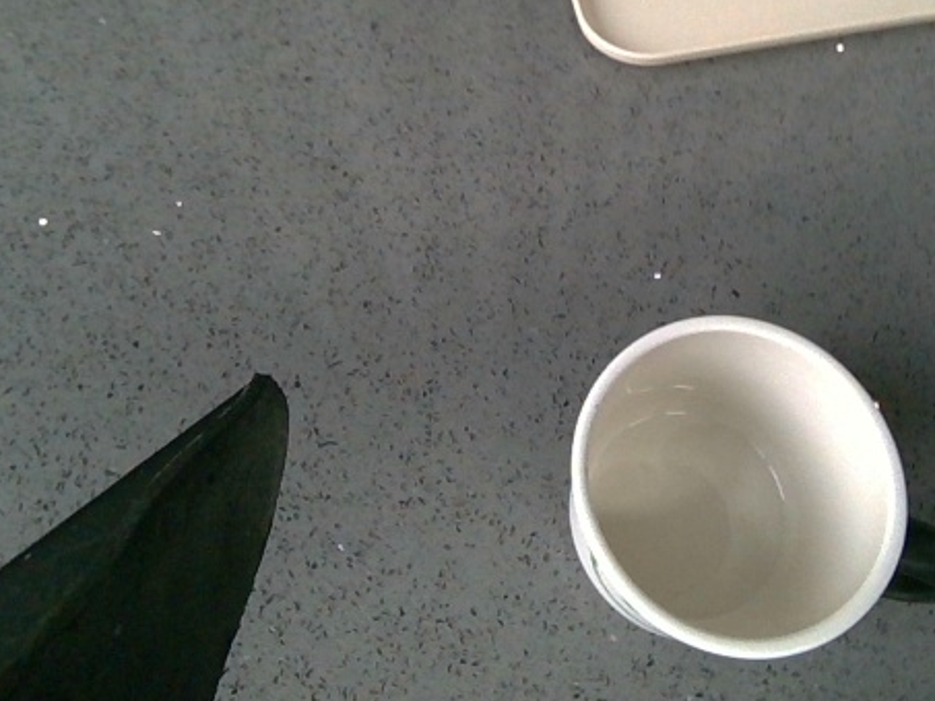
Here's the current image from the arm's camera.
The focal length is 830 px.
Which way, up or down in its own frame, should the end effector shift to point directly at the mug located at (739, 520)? down
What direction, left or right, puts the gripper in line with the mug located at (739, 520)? right
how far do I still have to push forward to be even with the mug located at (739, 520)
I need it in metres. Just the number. 0.132
